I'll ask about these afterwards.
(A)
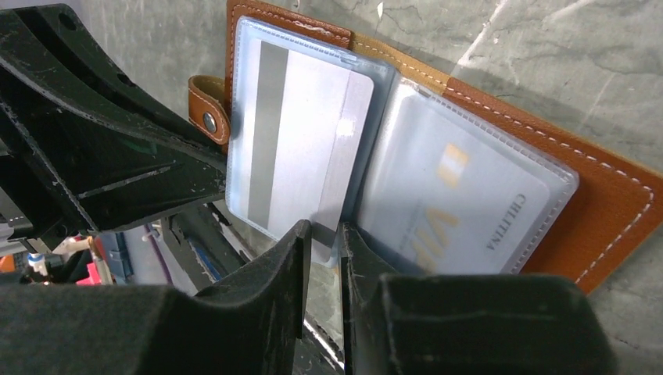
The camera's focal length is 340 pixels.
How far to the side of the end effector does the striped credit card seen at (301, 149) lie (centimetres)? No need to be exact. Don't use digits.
one centimetre left

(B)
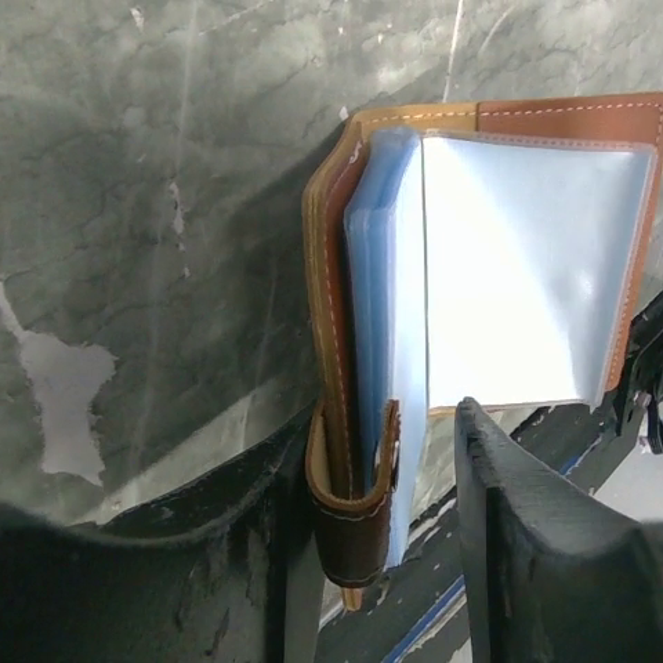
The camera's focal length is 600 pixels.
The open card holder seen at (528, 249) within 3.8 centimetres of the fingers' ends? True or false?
false

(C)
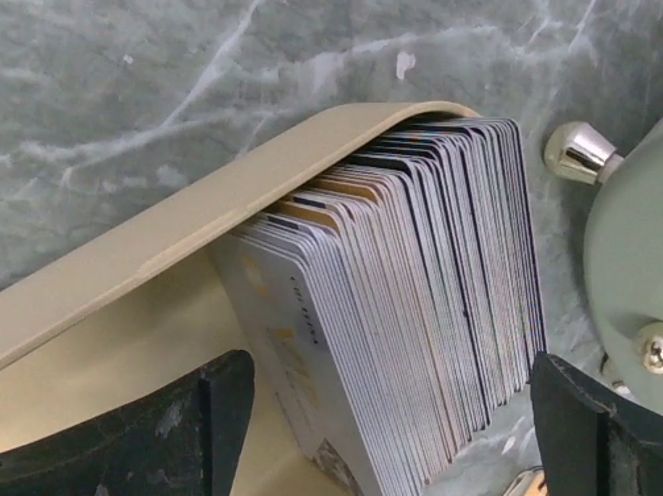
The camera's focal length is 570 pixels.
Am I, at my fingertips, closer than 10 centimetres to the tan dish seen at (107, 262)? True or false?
true

